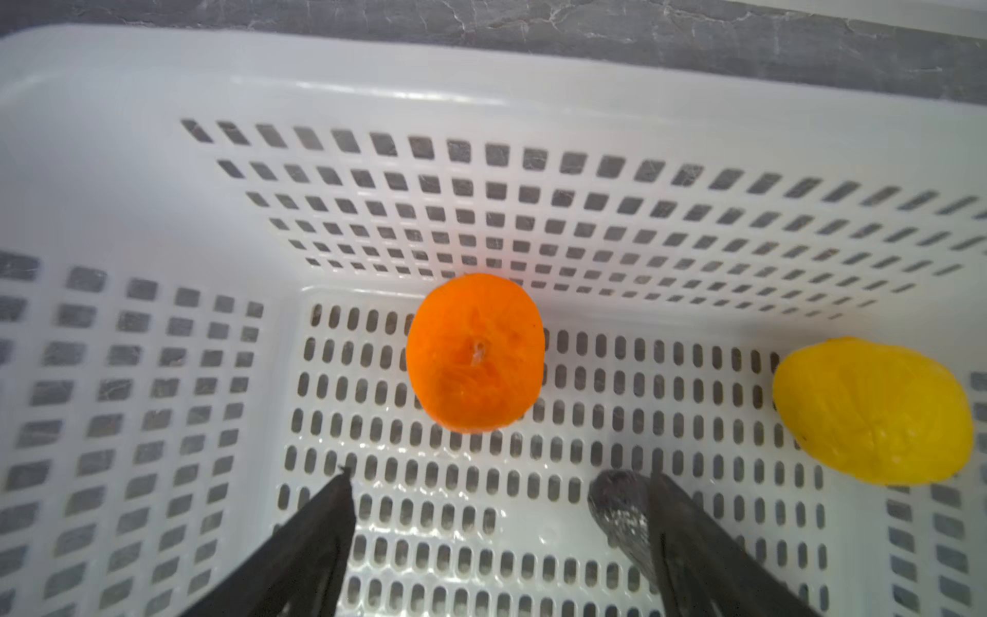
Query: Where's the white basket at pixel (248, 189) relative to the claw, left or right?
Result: left
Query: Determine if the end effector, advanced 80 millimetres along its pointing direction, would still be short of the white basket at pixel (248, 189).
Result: no
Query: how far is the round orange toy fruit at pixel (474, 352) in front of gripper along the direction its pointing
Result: approx. 44 millimetres
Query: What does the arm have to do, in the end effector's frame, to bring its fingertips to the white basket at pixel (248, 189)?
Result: left: 83 millimetres, up: 65 millimetres, forward: 58 millimetres
